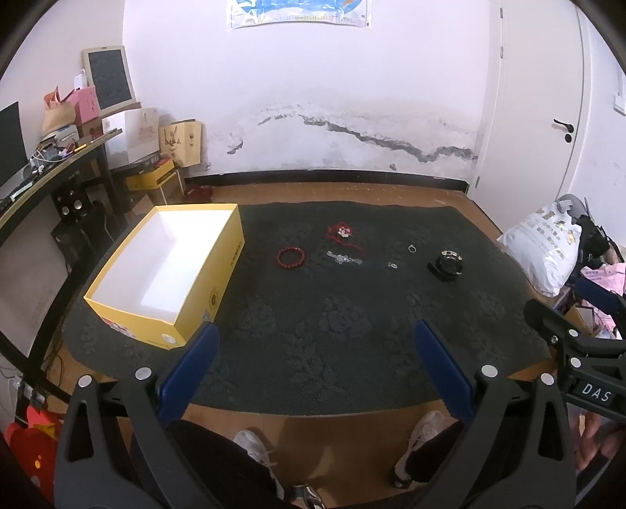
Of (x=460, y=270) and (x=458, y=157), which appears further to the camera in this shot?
(x=458, y=157)

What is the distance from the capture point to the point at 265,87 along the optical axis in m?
1.353

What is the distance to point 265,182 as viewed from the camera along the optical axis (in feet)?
6.006

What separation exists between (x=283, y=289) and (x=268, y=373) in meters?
0.172

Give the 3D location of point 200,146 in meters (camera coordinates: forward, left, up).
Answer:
(1.589, 0.887, 0.835)

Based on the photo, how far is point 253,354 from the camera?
353 mm

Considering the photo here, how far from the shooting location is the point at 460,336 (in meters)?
0.368

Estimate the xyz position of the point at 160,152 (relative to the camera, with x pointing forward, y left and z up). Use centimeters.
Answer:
(140.7, 115.1, 75.5)

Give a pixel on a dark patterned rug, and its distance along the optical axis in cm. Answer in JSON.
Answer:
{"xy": [313, 324], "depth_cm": 40.1}

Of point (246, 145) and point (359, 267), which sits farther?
point (246, 145)

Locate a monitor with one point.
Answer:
(12, 144)

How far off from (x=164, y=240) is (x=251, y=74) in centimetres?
140.4

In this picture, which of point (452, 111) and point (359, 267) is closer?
point (359, 267)

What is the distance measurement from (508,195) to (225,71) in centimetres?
223.2

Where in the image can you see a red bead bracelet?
(291,256)

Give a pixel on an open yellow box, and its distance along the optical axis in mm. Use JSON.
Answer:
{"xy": [168, 266], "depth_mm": 494}

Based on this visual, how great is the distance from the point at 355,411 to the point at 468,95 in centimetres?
216.3

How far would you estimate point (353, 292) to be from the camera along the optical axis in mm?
455

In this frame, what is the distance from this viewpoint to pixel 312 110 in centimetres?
148.4

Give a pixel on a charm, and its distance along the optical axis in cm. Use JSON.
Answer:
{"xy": [344, 232], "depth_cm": 59.5}

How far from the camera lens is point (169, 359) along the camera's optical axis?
0.243 feet

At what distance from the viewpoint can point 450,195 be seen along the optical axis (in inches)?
70.44

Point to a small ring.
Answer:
(412, 248)
